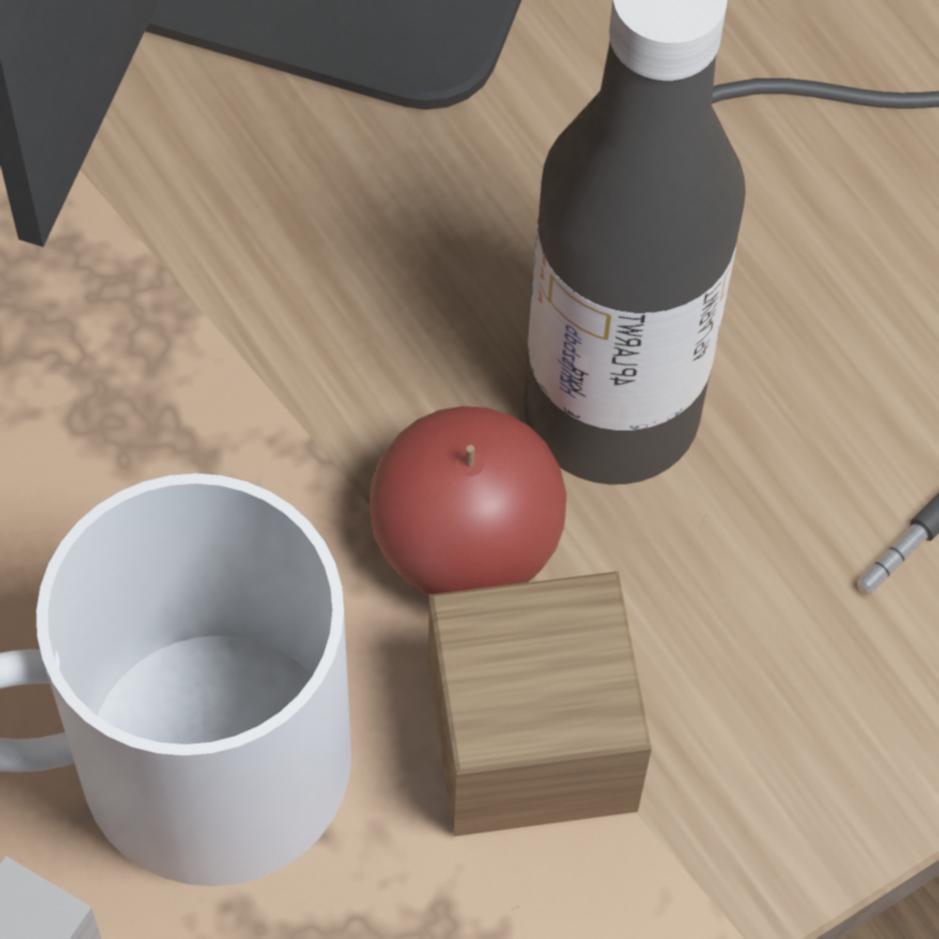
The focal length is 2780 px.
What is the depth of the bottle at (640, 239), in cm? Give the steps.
Actual span ~ 5.9 cm
Opposite edges: (537, 231), (736, 248)
Apparent span = sqrt((736 - 537)**2 + (248 - 231)**2) = 200 px
Distance = focal length * actual span / apparent span = 2780 * 5.9 / 200 = 82.0 cm
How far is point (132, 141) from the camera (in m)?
0.981
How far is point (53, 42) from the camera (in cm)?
76.6
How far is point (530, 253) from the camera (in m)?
0.964
